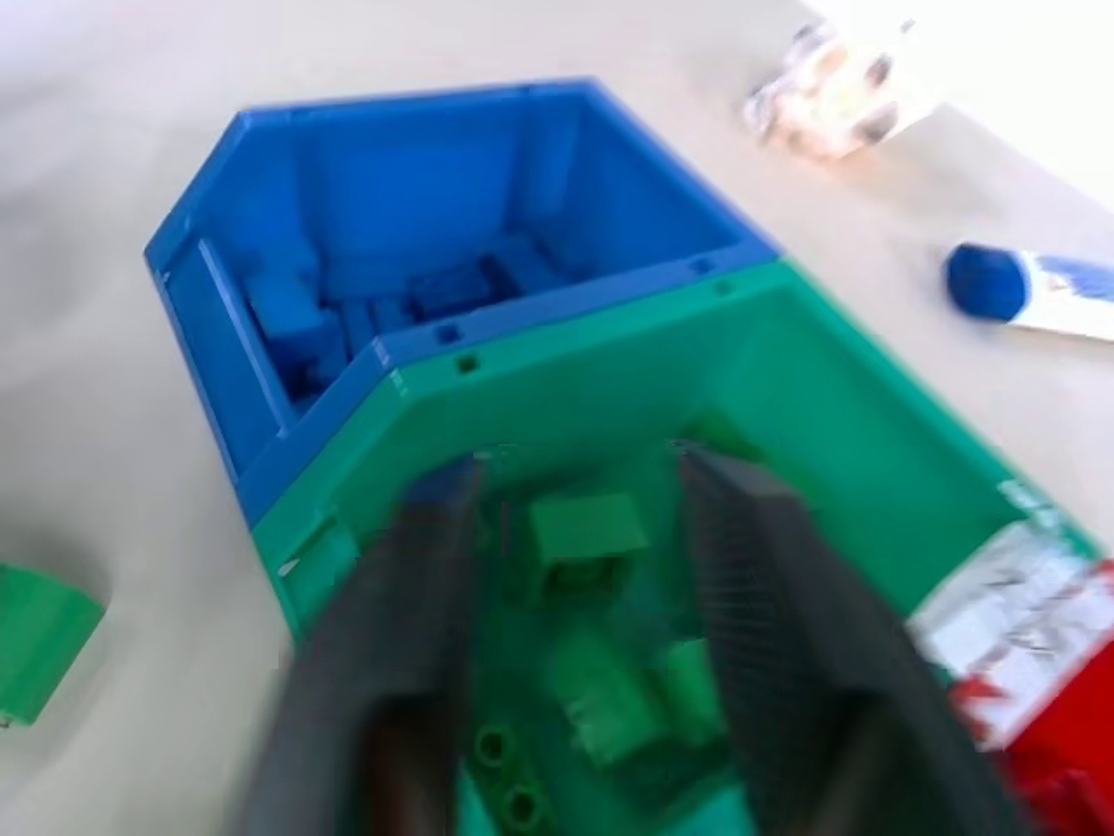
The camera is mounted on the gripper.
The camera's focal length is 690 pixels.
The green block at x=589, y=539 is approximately 3.3 centimeters in width.
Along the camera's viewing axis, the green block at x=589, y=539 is 19.5 centimeters out.
